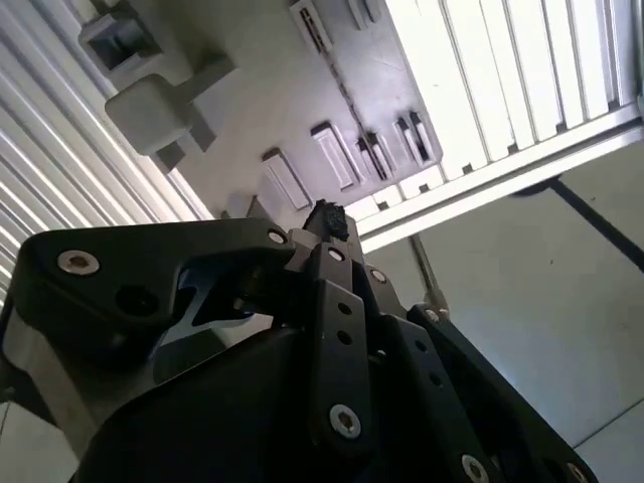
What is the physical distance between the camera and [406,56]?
29.1 centimetres

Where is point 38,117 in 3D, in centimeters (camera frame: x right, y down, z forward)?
(-23.2, -10.2, 32.4)

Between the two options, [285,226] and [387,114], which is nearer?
[387,114]

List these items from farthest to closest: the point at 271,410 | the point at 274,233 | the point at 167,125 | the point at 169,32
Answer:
the point at 169,32 > the point at 167,125 > the point at 274,233 > the point at 271,410

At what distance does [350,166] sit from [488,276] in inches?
48.39

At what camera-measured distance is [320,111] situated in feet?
1.024

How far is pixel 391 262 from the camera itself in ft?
4.453

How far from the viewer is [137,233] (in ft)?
0.273

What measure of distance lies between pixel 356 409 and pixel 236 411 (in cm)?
2.0

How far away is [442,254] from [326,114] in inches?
44.26

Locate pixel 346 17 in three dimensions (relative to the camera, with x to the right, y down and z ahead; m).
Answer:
(0.018, -0.156, 0.277)

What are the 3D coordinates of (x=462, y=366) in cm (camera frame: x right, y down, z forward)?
(3.5, 3.1, 9.8)

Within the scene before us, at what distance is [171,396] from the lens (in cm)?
6.0

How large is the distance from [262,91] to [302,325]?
25.6 cm

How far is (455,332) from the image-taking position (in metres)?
0.109

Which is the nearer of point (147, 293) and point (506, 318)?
point (147, 293)

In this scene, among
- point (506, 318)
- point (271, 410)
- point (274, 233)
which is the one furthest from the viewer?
point (506, 318)

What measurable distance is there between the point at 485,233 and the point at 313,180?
1.112m

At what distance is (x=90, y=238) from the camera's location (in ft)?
0.248

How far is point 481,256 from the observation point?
1357 mm

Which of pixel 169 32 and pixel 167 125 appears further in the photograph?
pixel 169 32

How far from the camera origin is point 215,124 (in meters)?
0.319

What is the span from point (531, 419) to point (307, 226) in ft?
0.306
